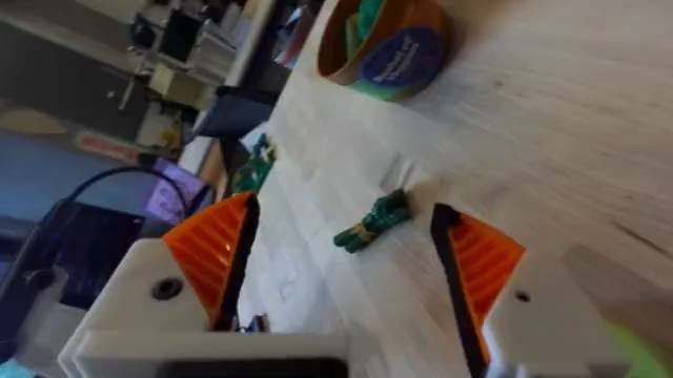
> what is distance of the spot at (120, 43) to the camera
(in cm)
530.0 cm
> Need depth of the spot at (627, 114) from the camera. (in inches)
9.4 in
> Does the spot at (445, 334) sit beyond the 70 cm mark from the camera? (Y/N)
N
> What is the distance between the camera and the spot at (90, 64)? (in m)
5.147 m
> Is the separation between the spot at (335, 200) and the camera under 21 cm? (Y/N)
N
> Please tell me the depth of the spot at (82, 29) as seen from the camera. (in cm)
511.0 cm
